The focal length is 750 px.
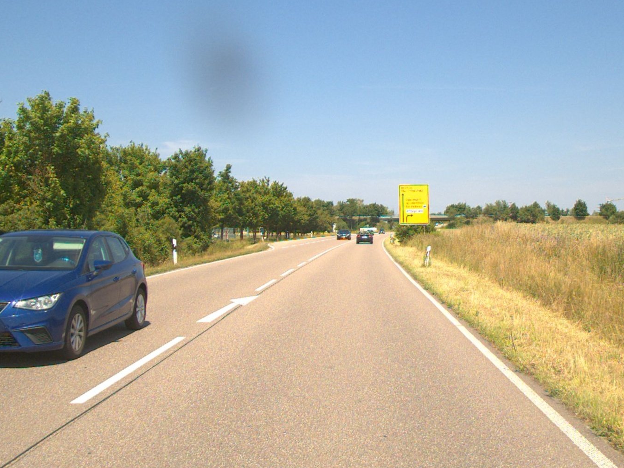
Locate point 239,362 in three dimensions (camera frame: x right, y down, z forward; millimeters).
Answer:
(-829, 1410, 8732)

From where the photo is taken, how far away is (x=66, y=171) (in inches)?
941

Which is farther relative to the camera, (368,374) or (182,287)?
(182,287)

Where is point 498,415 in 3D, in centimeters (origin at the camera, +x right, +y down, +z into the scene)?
(154, 144, 614)

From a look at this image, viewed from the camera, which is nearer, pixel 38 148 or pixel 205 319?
pixel 205 319

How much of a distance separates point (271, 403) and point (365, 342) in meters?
3.87

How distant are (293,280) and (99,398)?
1549cm

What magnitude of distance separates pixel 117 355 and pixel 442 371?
391 cm

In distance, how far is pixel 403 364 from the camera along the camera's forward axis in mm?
8574

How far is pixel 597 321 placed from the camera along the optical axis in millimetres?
12643

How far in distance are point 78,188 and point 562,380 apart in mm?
19607

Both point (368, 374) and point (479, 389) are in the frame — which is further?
point (368, 374)

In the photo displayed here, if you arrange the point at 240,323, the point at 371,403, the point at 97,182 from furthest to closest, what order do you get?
the point at 97,182, the point at 240,323, the point at 371,403

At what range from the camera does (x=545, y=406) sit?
21.2ft

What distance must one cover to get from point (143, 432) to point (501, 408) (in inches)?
118

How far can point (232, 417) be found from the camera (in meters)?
6.10

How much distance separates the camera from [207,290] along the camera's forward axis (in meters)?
18.4

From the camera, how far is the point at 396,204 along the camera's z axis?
68.5m

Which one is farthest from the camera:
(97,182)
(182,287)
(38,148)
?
(97,182)

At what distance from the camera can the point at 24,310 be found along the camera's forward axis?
31.1ft

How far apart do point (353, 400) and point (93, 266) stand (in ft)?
16.0

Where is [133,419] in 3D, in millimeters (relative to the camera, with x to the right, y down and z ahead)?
(-1422, 1414, 6116)

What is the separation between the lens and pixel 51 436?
5.68m
